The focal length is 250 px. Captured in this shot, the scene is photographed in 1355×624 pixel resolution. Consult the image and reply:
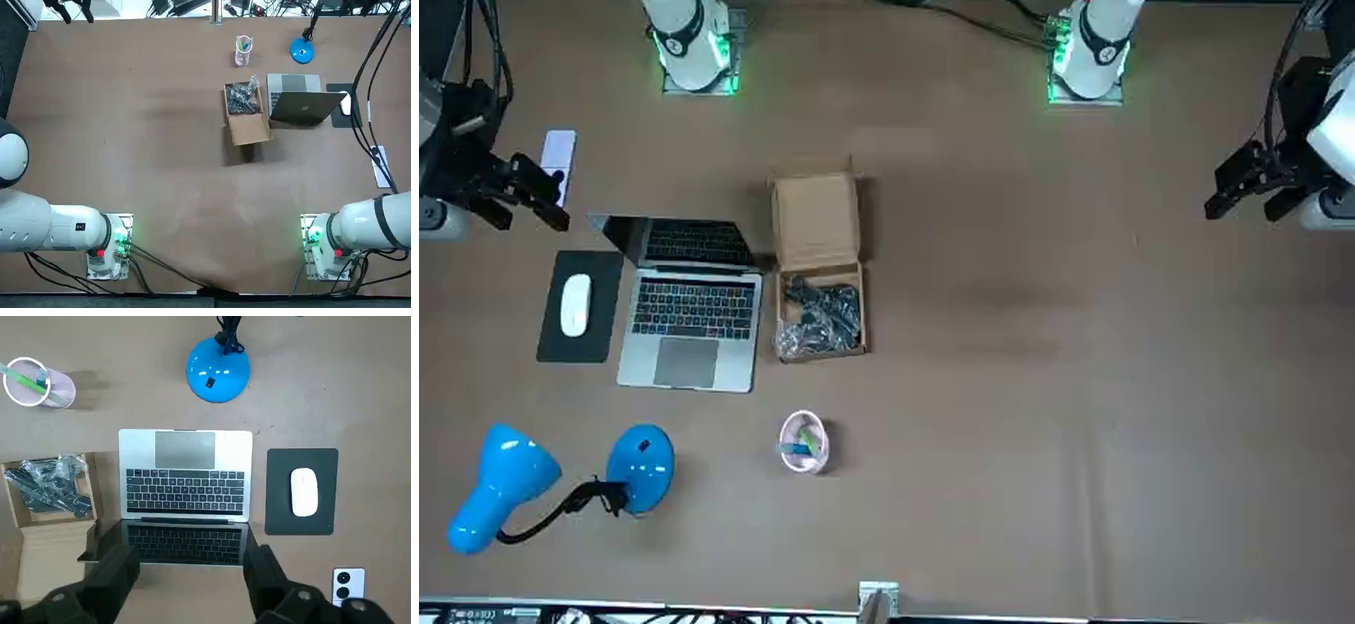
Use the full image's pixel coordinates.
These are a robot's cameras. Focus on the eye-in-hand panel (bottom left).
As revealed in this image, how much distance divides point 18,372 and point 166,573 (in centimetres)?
54.0

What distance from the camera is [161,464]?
574 millimetres

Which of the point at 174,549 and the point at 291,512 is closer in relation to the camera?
the point at 174,549

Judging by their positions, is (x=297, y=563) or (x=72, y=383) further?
(x=297, y=563)

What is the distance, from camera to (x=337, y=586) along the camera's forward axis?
60.7 centimetres

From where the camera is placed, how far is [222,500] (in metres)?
0.583

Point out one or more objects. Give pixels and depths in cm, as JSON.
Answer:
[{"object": "white mouse", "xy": [304, 492], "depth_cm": 55.5}]

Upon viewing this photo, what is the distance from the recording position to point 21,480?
550 millimetres

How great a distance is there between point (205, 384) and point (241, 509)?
295 mm

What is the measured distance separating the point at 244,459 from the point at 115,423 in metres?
0.309

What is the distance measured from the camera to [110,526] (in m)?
0.603

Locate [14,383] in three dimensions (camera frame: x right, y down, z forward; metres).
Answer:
(-0.379, -0.177, 0.485)

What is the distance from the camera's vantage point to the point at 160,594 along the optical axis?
24.56 inches

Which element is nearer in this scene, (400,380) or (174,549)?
(174,549)

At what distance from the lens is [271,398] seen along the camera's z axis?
0.555 meters

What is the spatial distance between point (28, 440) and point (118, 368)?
0.901ft

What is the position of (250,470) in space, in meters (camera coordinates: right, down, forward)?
(0.099, -0.005, 0.571)

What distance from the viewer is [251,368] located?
21.54 inches
